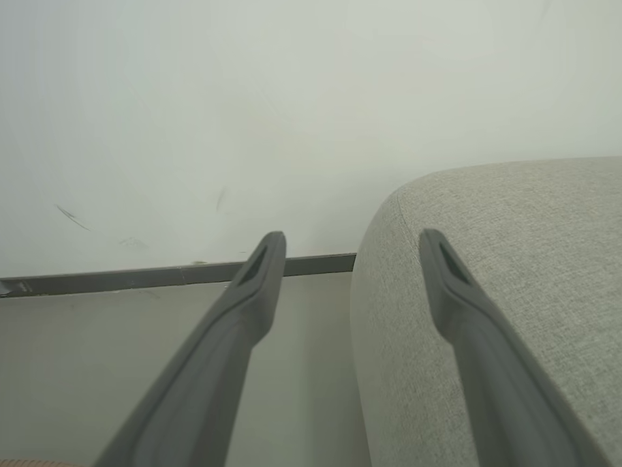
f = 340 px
Please tell me whether the point at <52, 204> or the white wall @ <308, 86> is farther from the camera.
The point at <52, 204>, I'd say.
Which one's nearer, the point at <405, 299> or the point at <266, 88>?
The point at <405, 299> is closer.
Please report the distance between the lens and the point at <270, 158>. [centimetres]
Roughly 56.5 centimeters from the viewpoint.
